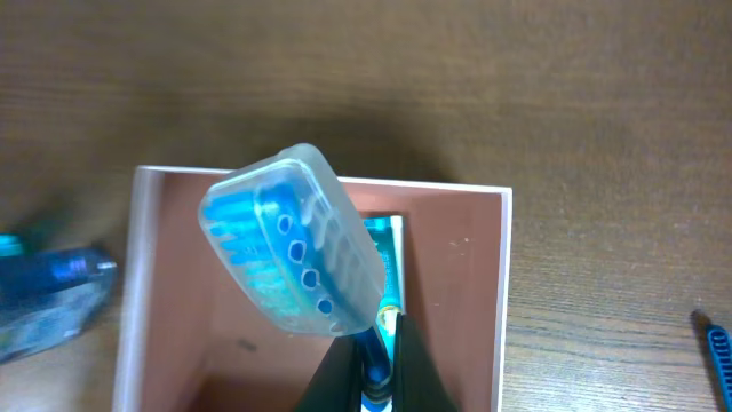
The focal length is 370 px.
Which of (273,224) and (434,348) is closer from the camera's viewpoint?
(273,224)

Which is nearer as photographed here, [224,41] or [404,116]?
[404,116]

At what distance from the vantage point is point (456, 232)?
0.271 meters

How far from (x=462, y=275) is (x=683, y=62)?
218 millimetres

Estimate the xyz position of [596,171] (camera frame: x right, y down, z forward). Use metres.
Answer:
(0.167, -0.024, 0.263)

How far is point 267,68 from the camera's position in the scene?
295 millimetres

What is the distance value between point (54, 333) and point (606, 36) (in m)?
0.463

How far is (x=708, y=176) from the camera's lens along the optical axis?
25.5cm

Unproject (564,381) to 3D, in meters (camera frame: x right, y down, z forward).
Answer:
(0.141, 0.124, 0.257)

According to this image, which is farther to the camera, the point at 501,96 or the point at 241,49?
the point at 241,49

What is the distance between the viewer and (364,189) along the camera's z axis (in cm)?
27.9

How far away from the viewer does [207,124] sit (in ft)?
0.977

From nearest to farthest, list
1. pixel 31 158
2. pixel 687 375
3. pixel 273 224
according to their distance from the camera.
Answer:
pixel 273 224 < pixel 687 375 < pixel 31 158

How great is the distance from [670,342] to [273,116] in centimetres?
32.8

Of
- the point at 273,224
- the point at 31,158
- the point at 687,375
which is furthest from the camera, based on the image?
the point at 31,158

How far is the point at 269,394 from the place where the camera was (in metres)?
0.278

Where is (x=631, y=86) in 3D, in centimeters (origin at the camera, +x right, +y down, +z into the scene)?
(19.4, -8.5, 26.5)

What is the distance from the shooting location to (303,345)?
27.8 centimetres

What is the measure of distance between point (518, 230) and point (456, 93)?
4.37 inches

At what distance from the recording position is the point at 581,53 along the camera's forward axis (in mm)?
270

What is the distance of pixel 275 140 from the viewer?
0.954ft

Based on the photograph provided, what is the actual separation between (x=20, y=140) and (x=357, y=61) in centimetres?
29.7

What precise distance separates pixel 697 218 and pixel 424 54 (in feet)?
0.733
